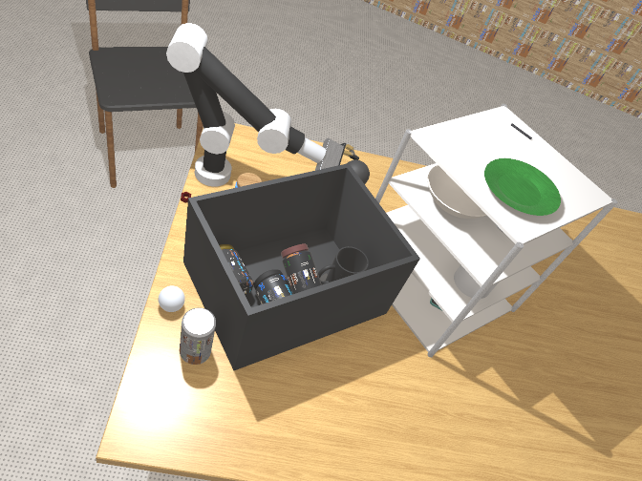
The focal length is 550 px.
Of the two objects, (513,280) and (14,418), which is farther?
(14,418)

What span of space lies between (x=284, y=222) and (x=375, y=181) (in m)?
0.401

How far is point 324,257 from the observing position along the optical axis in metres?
1.382

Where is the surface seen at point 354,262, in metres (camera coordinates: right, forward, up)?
(0.080, 1.304, -0.053)

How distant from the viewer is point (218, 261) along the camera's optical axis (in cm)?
104.0

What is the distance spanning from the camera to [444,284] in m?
1.233

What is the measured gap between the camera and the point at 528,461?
1.164 m

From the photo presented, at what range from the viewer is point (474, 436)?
1169 mm

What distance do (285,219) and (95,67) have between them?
56.04 inches

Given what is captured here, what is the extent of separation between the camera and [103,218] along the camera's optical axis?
2327mm

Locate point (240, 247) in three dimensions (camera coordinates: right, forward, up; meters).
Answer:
(-0.197, 1.322, -0.017)

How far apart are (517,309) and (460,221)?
392mm

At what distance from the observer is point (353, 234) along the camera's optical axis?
4.385 feet

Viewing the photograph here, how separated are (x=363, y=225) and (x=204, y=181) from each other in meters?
0.450

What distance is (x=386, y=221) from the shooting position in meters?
1.206

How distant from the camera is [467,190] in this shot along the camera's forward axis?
1.034 metres

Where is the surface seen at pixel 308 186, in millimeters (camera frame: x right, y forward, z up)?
(-30, 1268, 126)

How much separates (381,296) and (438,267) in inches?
6.14

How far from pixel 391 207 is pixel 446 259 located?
12.72 inches
